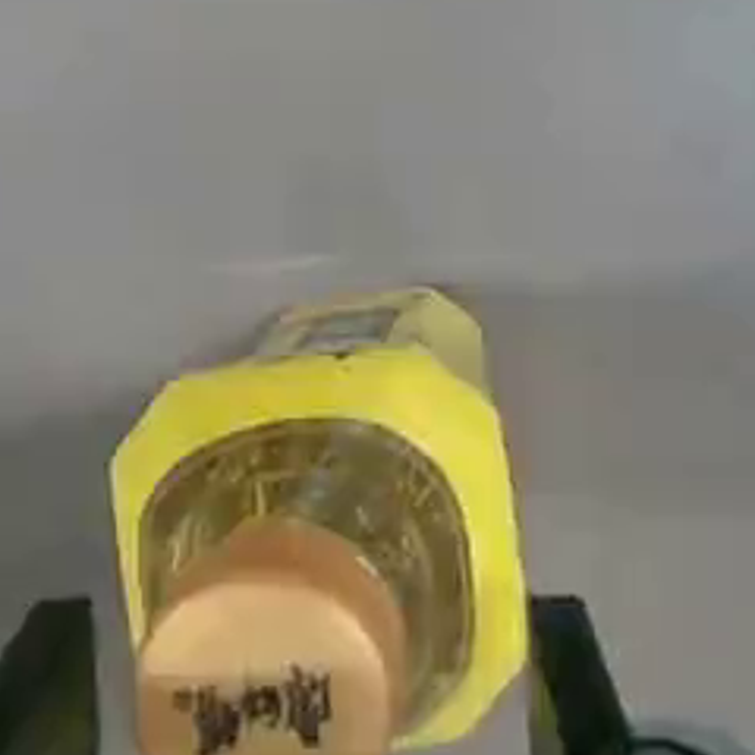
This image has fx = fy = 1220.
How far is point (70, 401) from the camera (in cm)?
35.2
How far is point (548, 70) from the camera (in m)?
0.344
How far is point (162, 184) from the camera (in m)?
0.350
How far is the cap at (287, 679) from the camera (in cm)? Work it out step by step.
Actual span ≈ 2.9 cm
Edge pixels: (139, 679), (404, 679)
Apparent span = 404 - 139 = 265 px
Depth = focal length × actual span / apparent span = 1220 × 2.9 / 265 = 13.4 cm
